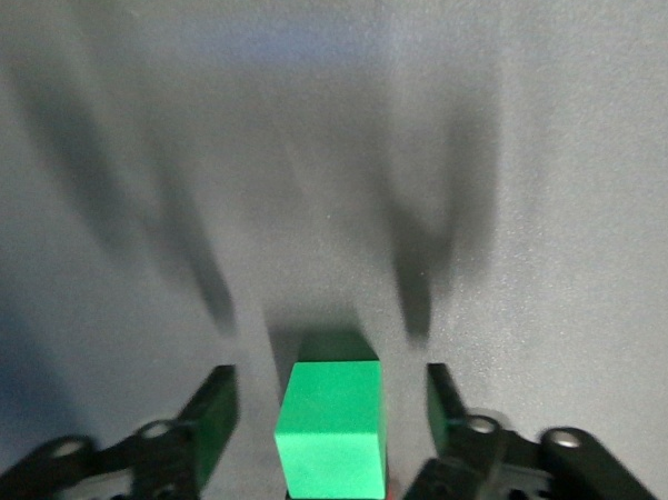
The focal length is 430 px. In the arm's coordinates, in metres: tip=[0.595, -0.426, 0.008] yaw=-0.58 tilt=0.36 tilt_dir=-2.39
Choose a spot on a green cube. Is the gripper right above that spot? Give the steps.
Green cube: at (329, 436)
Going straight down, the gripper lands at: (332, 400)
Offset right in the image ~ 0.003 m
Offset up in the image ~ 0.013 m (measured in the arm's xy plane; from this camera angle, the point appears below the landing spot)
Image right, in the arm's axes = (cos(yaw), sin(yaw)) = (cos(-0.58), sin(-0.58)) = (0.836, -0.548)
Image up, in the arm's axes = (-sin(yaw), cos(yaw)) = (0.548, 0.836)
Move = offset right * image right + offset up * image up = 0.003 * (0.836, -0.548) + 0.013 * (0.548, 0.836) = (0.010, 0.009) m
New position = tip + move = (0.595, -0.426) + (0.010, 0.009) = (0.605, -0.417) m
Distance to move = sqrt(0.010**2 + 0.009**2) = 0.013 m
Lined up (within 0.02 m)? 0.013 < 0.02, so yes
